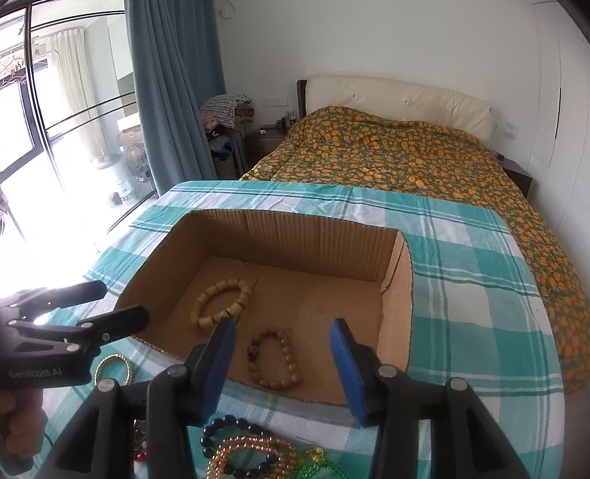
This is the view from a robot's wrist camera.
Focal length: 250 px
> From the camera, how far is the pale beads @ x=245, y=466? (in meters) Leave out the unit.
0.15
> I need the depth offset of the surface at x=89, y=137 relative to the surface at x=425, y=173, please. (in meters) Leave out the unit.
0.69
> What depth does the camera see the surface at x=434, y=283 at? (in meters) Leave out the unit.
0.32
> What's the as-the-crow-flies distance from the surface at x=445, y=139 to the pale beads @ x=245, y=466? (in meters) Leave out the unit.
2.10
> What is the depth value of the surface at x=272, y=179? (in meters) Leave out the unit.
1.29
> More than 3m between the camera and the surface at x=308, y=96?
no
